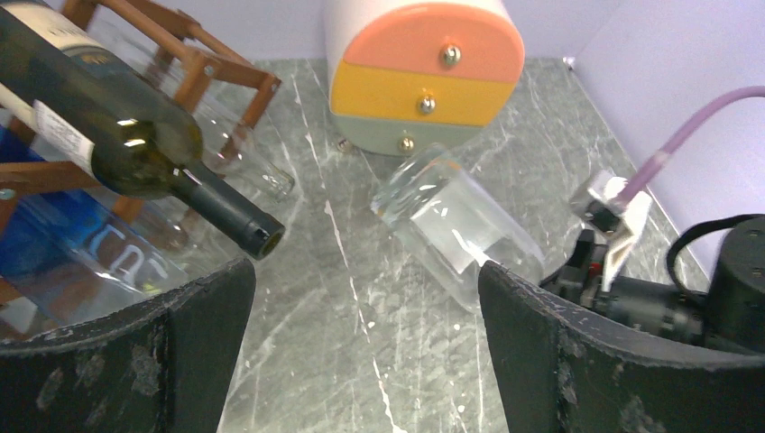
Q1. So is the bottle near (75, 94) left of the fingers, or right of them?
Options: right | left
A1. left

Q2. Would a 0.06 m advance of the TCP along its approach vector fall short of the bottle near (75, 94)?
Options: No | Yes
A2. Yes

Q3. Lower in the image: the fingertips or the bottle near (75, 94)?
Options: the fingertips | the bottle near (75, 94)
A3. the fingertips

